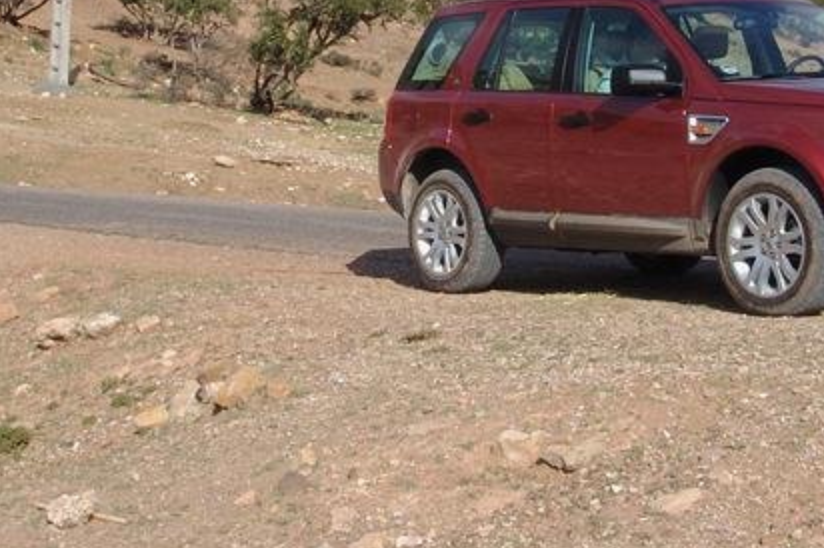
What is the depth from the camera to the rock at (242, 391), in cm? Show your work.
Edge pixels: (213, 405), (262, 372)
True size across the view ≈ 28.3 cm
Apparent size = √((262 - 213)² + (405 - 372)²) = 59 px
Focal length ≈ 1740 px
Distance from the camera = focal length · true size / apparent size = 1740 · 28.3 / 59 = 834.6 cm
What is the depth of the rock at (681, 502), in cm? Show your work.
Edge pixels: (653, 507), (704, 495)
True size across the view ≈ 19.2 cm
Apparent size = √((704 - 653)² + (507 - 495)²) = 52 px
Distance from the camera = focal length · true size / apparent size = 1740 · 19.2 / 52 = 642.5 cm
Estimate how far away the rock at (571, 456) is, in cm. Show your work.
Edge pixels: (537, 462), (605, 450)
True size across the view ≈ 26.8 cm
Apparent size = √((605 - 537)² + (462 - 450)²) = 69 px
Distance from the camera = focal length · true size / apparent size = 1740 · 26.8 / 69 = 675.8 cm
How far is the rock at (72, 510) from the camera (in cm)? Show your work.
Edge pixels: (44, 516), (96, 503)
True size across the view ≈ 22.7 cm
Apparent size = √((96 - 44)² + (516 - 503)²) = 54 px
Distance from the camera = focal length · true size / apparent size = 1740 · 22.7 / 54 = 731.4 cm
